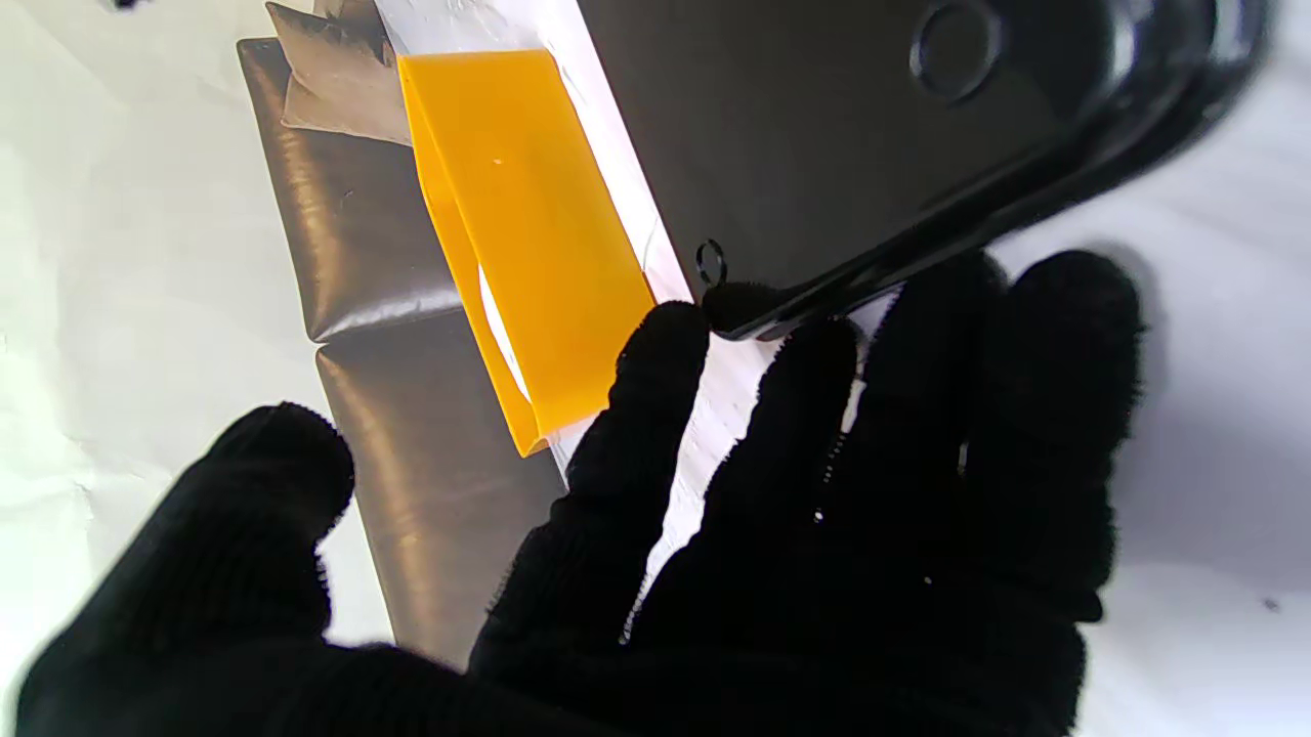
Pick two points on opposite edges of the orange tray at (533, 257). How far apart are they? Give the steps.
True size ≈ 5.9 cm
Opposite edges: (474, 252), (609, 195)
Size in the image = √((609 − 474)² + (252 − 195)²) = 147 px
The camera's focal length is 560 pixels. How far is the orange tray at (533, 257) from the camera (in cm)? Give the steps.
Depth = focal length × true size / size in the image = 560 × 5.9 / 147 = 22.5 cm
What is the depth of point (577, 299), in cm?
20.9
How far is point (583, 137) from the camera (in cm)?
22.8
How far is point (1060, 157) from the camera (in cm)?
8.0
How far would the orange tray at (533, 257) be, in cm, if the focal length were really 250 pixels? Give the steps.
Depth = focal length × true size / size in the image = 250 × 5.9 / 147 = 10.0 cm
